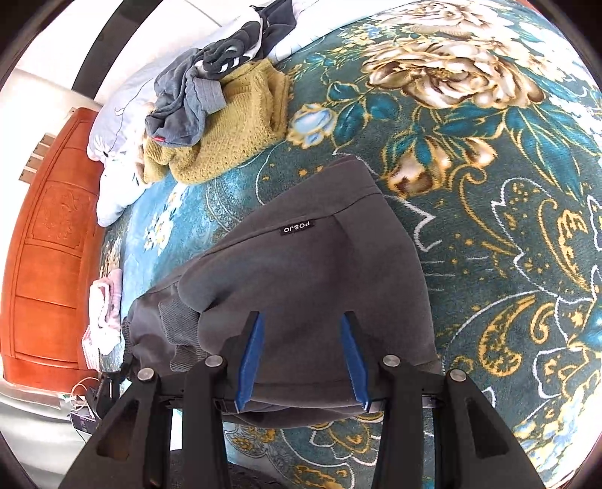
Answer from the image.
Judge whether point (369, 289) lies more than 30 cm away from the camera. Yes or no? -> No.
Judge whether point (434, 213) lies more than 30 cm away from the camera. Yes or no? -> No.
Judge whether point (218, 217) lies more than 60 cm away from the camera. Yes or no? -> No.
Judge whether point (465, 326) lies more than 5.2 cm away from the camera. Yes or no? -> Yes.
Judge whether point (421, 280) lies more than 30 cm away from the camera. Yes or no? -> No.
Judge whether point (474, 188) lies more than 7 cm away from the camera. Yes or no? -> Yes.
